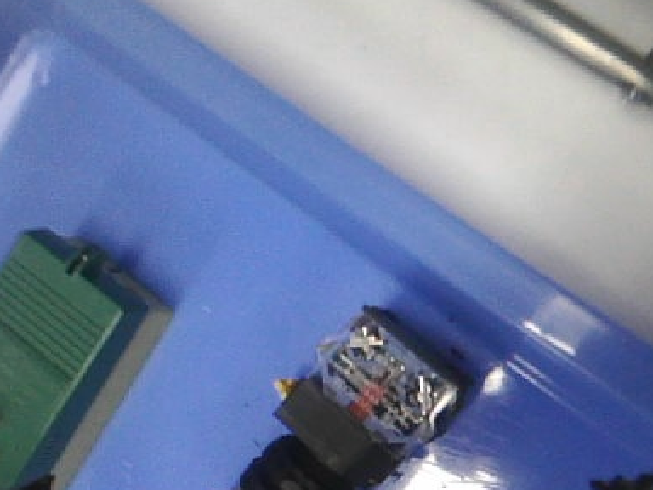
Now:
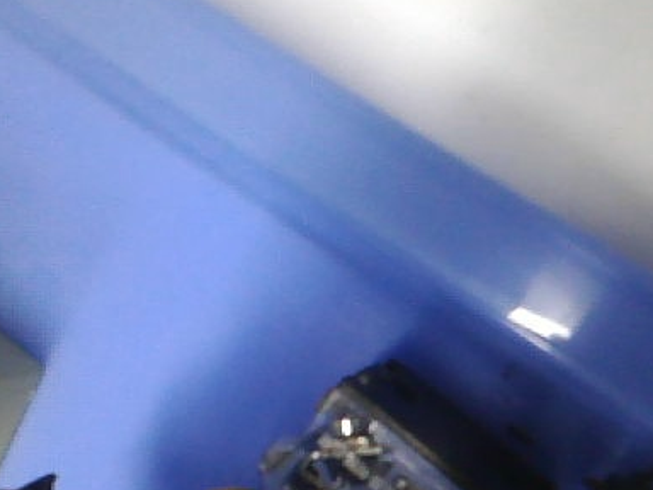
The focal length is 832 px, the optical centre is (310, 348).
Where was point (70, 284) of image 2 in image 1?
[193, 262]
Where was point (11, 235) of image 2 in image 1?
[158, 231]
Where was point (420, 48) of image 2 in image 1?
[410, 137]
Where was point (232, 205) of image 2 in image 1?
[297, 218]
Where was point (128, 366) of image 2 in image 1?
[226, 312]
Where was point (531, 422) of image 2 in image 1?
[462, 343]
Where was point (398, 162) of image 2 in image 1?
[397, 195]
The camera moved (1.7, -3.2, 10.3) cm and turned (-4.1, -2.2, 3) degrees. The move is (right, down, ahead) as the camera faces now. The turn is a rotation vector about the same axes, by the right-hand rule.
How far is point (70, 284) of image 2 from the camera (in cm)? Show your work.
Same point in image 1: (193, 262)
Lens distortion: small
With the camera's turn undone = (193, 262) rotated by (4.1, 2.2, -3) degrees = (219, 207)
Disparity in x = 219 - 70 = 149 px
Pixels from centre = 219 - 310 = -91 px
Depth = (focal length * move right - pixels from centre * move ahead) / disparity = (832 * 1.7 - (-91) * 10.3) / 149 = (1414.4 - (-937.3)) / 149 = 2351.7 / 149 = 15.8 cm
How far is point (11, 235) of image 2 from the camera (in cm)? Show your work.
Same point in image 1: (158, 231)
Lens distortion: small
With the camera's turn undone = (158, 231) rotated by (4.1, 2.2, -3) degrees = (182, 178)
Disparity in x = 182 - 11 = 171 px
Pixels from centre = 182 - 310 = -128 px
Depth = (focal length * move right - pixels from centre * move ahead) / disparity = (832 * 1.7 - (-128) * 10.3) / 171 = (1414.4 - (-1318.4)) / 171 = 2732.8 / 171 = 16.0 cm
